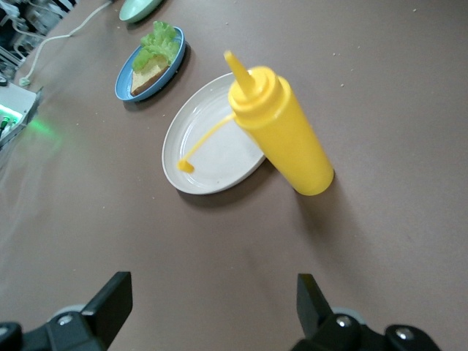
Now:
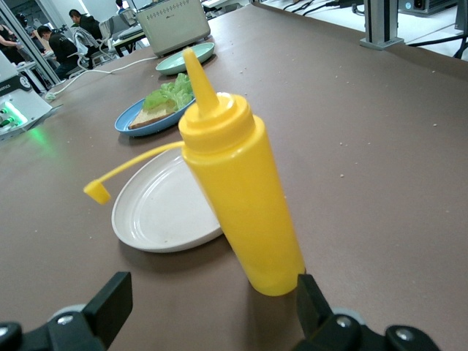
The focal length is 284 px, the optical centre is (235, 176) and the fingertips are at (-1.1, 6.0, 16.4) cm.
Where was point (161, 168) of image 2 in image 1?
[185, 123]
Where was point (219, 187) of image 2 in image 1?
[270, 137]
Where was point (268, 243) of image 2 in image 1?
[308, 162]
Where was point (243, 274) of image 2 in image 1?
[289, 187]
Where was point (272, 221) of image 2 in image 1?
[307, 147]
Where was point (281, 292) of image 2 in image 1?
[322, 190]
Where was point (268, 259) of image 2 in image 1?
[308, 172]
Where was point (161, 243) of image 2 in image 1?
[215, 184]
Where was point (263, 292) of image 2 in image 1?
[308, 194]
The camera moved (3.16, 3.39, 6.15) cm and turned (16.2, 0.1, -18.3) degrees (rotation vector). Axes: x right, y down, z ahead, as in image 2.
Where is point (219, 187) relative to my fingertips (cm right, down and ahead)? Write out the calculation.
Same point in image 1: (270, 137)
Lens distortion: small
Corrected for the turn = (270, 137) rotated by (-16.2, -0.1, 18.3) degrees = (267, 230)
Disparity in x = 267 - 219 = 48 px
Pixels from centre = 267 - 235 = 32 px
Depth = (focal length * move right - pixels from centre * move ahead) / disparity = (284 * 3.16 - 32 * 6.15) / 48 = (897.44 - 196.8) / 48 = 700.64 / 48 = 14.6 cm
Right of the camera = (x - centre x) * depth / focal length = (219 - 235) * 14.6 / 284 = -0.8 cm
Down from the camera = (y - centre y) * depth / focal length = (187 - 176) * 14.6 / 284 = 0.6 cm
Offset = (right, down, depth) - fingertips = (-0.8, 0.6, 14.6) - (-1.1, 6.0, 16.4) = (0.3, -5.4, -1.8) cm
Would closing now pinch that exact spot? no
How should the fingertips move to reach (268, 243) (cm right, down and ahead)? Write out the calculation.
Same point in image 1: (308, 162)
Lens distortion: small
Corrected for the turn = (308, 162) rotated by (-16.2, -0.1, 18.3) degrees = (298, 267)
Disparity in x = 298 - 268 = 30 px
Pixels from centre = 298 - 235 = 63 px
Depth = (focal length * move right - pixels from centre * move ahead) / disparity = (284 * 3.16 - 63 * 6.15) / 30 = (897.44 - 387.45) / 30 = 509.99 / 30 = 17.0 cm
Right of the camera = (x - centre x) * depth / focal length = (268 - 235) * 17.0 / 284 = 2.0 cm
Down from the camera = (y - centre y) * depth / focal length = (243 - 176) * 17.0 / 284 = 4.0 cm
Offset = (right, down, depth) - fingertips = (2.0, 4.0, 17.0) - (-1.1, 6.0, 16.4) = (3.1, -2.0, 0.6) cm
Would closing now pinch that exact spot? no
